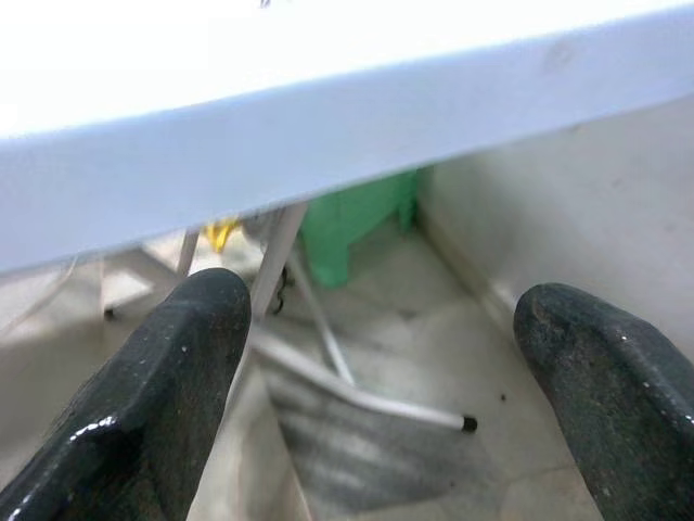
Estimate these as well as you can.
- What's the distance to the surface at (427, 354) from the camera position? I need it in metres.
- about 0.874 m
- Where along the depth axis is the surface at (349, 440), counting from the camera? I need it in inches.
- about 30.9 in
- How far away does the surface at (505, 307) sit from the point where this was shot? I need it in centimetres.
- about 88.3 cm
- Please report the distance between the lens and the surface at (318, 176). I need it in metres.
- about 0.136 m
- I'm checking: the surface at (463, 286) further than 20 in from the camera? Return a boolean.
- true
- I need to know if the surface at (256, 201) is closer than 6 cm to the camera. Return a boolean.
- false
